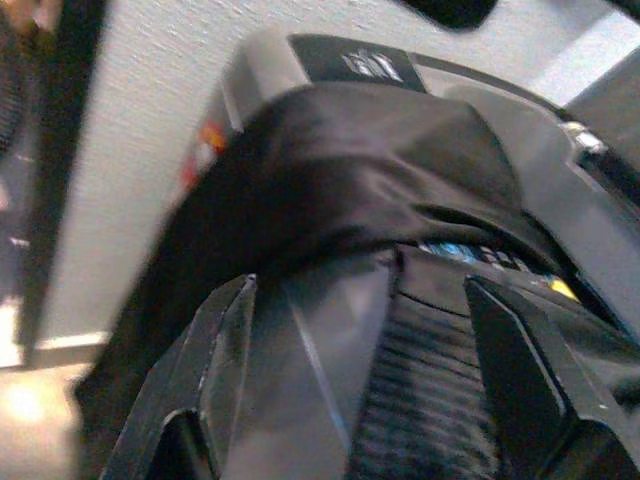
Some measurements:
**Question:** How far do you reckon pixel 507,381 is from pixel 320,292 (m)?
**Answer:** 0.078

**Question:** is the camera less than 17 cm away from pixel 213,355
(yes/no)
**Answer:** yes

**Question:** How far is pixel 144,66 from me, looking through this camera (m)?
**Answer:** 0.377

